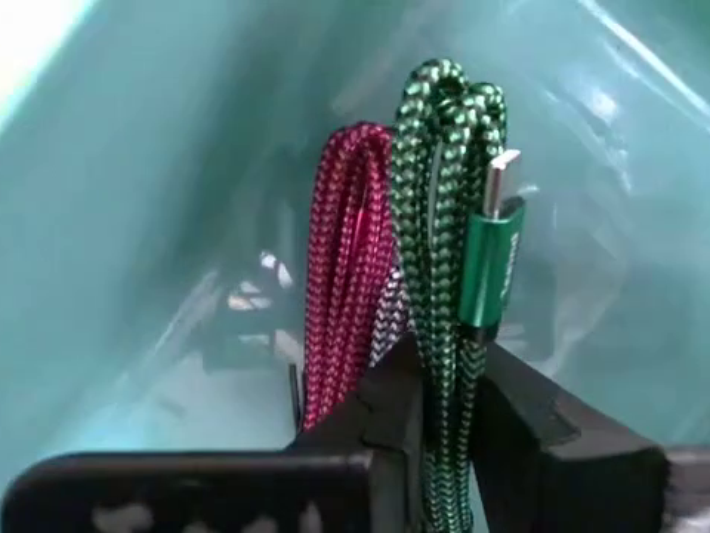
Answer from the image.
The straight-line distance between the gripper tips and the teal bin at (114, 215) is 2.9in.
